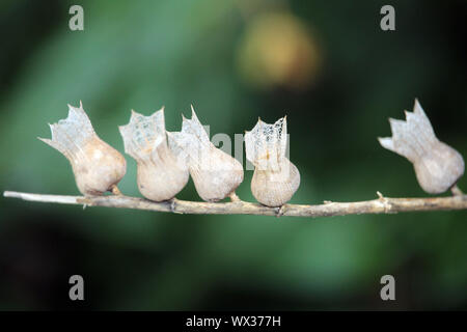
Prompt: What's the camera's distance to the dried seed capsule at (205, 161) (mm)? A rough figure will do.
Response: 214 millimetres

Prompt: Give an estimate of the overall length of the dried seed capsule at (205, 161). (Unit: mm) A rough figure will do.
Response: 24 millimetres

